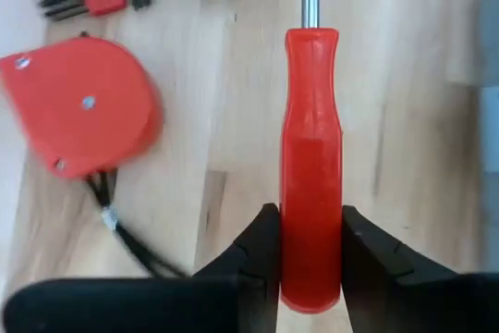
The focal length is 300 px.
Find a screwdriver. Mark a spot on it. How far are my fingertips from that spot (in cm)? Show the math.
Where the fingertips would meet: pixel (310, 221), depth ≈ 11.0 cm
Screwdriver: pixel (312, 133), depth ≈ 8.8 cm
Forward = object depth − fingertip depth = 8.8 − 11.0 = -2.2 cm
Right of the fingertips ≈ -0.1 cm
Down from the fingertips ≈ -3.0 cm
Straight-line distance = √(forward² + right² + down²) = √((-2.2)² + (-0.1)² + (-3.0)²) = 3.7 cm
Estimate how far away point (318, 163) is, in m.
0.088
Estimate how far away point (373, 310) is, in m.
0.070
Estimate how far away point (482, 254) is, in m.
0.179
